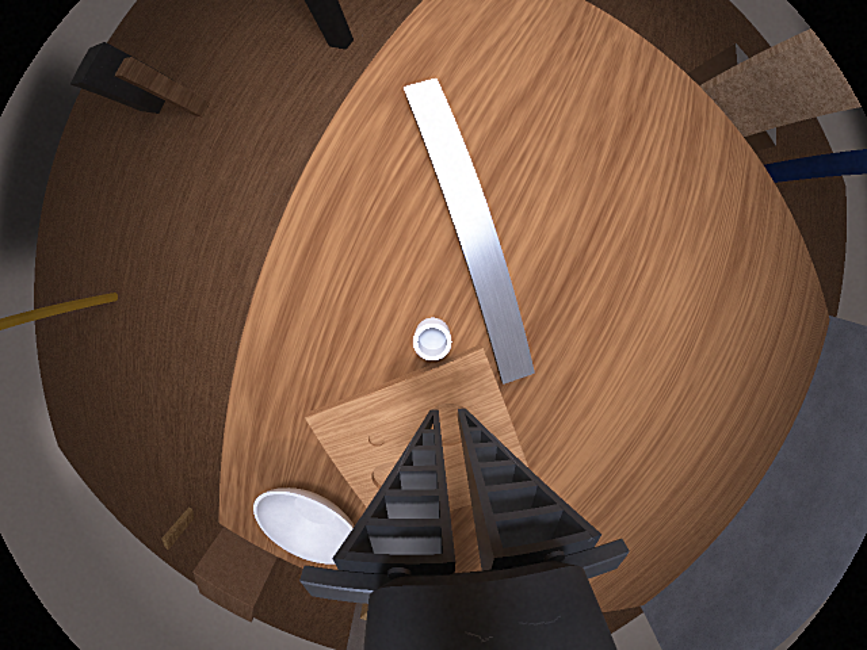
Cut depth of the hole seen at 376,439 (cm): 0.3
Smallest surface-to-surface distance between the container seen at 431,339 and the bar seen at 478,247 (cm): 3.3
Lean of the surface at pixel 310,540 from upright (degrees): 45
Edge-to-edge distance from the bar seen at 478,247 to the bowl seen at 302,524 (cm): 23.1
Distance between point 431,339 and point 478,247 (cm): 9.3
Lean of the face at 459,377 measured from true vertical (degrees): 90
